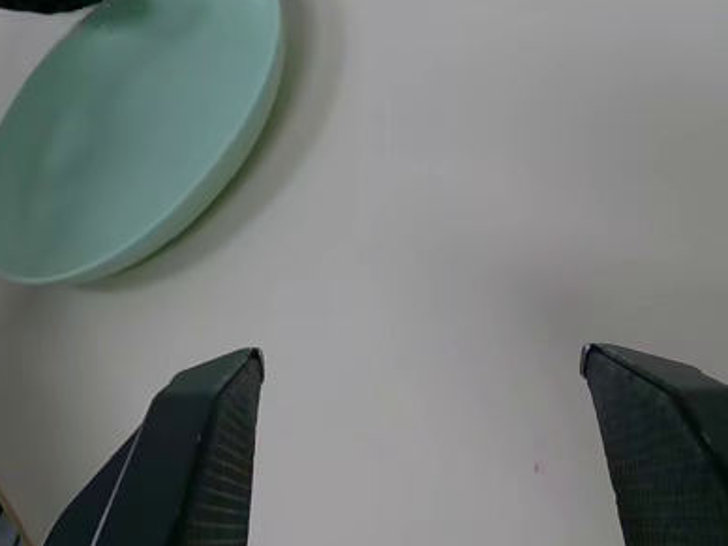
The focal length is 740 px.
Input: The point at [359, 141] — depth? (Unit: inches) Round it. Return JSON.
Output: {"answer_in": 11}
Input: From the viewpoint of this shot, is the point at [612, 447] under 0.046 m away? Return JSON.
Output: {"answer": false}
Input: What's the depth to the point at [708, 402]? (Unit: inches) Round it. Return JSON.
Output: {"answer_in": 3}
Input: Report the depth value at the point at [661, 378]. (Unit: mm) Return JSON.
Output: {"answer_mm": 82}
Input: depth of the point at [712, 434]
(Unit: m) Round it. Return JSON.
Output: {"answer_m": 0.07}
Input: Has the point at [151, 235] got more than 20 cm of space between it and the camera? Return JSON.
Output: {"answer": true}
